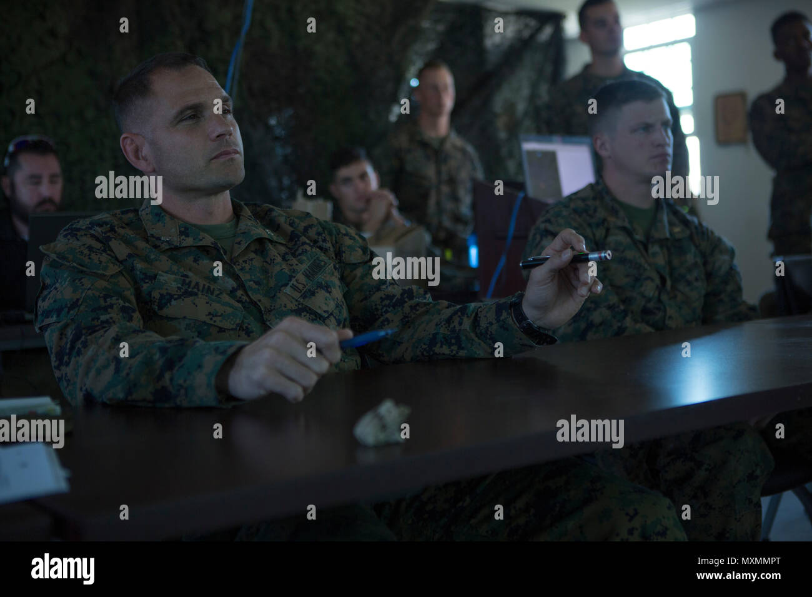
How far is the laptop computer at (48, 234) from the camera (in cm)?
221.7
